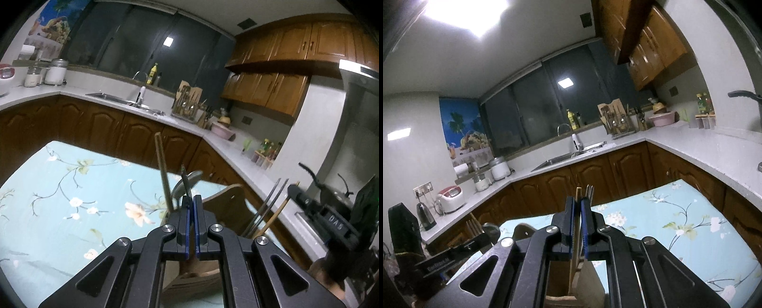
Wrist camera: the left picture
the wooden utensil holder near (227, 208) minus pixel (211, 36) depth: -1.4 meters
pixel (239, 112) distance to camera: 1.9 meters
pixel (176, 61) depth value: 1.6 meters
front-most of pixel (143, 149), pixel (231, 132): Pixel (143, 149)
